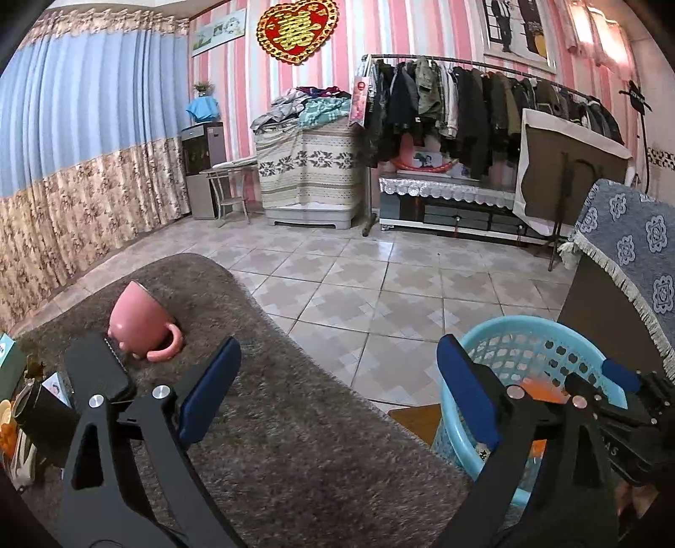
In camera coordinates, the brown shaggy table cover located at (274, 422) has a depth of 0.18 m.
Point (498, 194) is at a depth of 1.55 m.
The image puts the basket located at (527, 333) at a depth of 0.27 m.
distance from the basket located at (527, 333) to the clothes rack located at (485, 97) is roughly 1.72 m
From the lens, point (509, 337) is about 0.28 m away.
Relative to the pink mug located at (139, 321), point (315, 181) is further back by 1.62 m.
